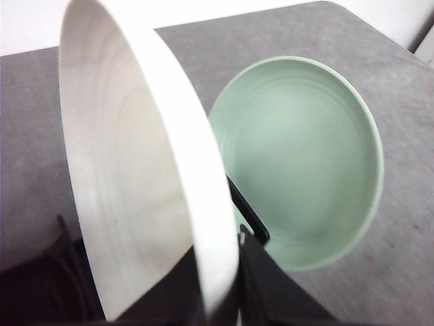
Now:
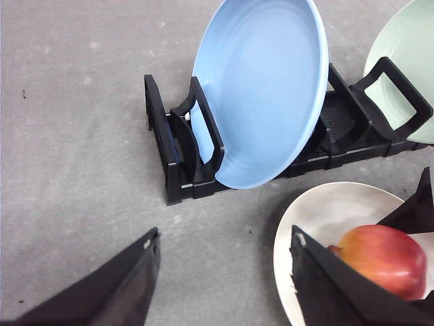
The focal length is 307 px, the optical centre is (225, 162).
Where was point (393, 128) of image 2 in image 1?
hidden
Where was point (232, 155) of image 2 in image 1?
out of view
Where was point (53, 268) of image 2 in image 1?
out of view
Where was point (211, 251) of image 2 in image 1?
out of view
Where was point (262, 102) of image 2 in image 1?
out of view
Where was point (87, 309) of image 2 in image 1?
on the gripper
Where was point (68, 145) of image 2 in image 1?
out of view
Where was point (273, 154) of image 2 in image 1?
out of view
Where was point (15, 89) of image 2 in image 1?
out of view
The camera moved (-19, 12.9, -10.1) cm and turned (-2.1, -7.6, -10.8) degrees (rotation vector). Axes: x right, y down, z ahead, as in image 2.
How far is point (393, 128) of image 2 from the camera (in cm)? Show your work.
Same point in image 1: hidden, so can't triangulate
Depth ~ 42.3 cm
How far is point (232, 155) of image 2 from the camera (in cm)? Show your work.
Same point in image 1: out of view, so can't triangulate
Depth ~ 35.0 cm
